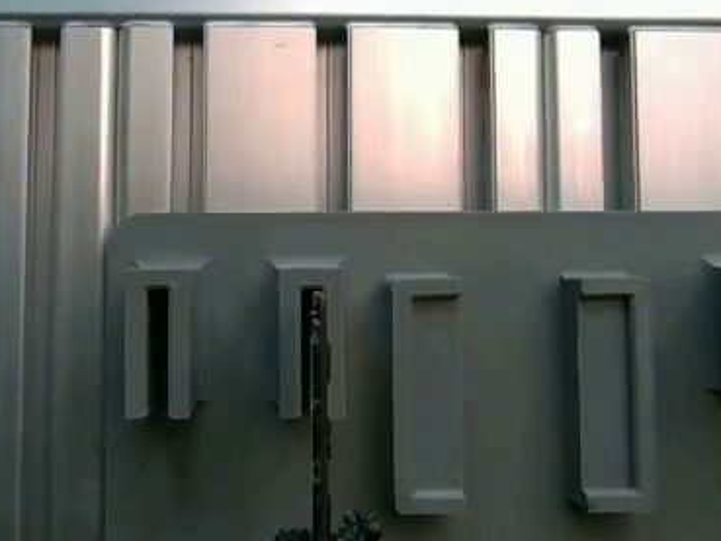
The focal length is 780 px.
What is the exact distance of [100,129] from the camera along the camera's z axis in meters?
0.201

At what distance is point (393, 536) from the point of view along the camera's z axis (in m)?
0.209

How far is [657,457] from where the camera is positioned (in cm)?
21.9

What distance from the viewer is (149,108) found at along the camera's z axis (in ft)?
0.667

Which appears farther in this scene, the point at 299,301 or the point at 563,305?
the point at 563,305

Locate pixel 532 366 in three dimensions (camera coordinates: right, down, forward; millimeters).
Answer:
(44, 25, 213)

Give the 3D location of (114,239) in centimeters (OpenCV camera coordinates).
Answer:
(-6.5, -0.8, 19.9)

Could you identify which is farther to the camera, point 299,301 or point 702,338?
point 702,338

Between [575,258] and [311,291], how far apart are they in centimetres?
7.4

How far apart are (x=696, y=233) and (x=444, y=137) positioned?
7.2 cm

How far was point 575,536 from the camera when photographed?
0.706 feet

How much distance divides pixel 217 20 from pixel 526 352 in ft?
0.399

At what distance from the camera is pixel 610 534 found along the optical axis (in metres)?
0.217

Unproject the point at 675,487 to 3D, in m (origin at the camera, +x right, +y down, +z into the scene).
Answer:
(0.082, 0.057, 0.219)

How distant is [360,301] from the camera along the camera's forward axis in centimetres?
20.5

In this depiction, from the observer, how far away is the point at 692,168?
22.5 cm

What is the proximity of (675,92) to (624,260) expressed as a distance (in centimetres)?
5.0

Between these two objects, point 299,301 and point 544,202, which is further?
point 544,202

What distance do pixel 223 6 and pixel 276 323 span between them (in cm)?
8.7

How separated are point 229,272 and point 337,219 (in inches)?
1.24

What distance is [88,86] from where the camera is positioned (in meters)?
0.201
